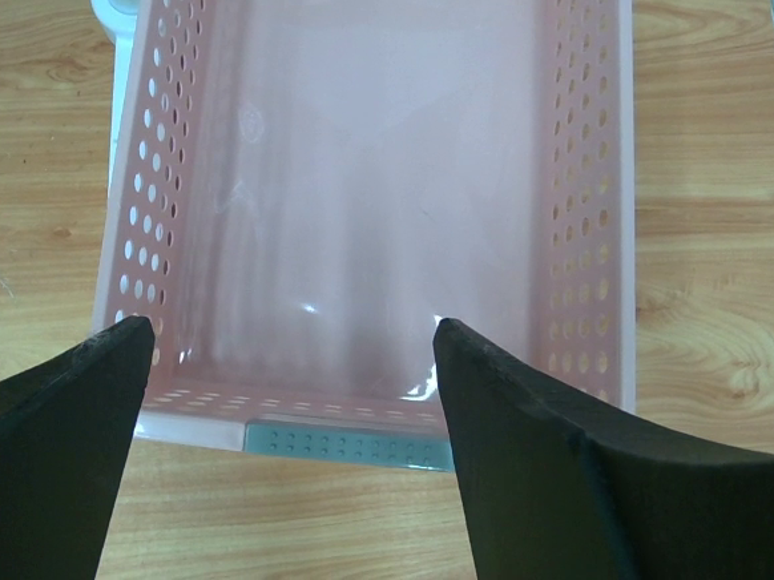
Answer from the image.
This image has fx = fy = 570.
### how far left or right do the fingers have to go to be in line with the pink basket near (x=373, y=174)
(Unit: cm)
right by 3.7 cm

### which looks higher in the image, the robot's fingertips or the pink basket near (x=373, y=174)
the pink basket near (x=373, y=174)

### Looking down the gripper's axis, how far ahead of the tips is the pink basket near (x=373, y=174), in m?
0.157 m

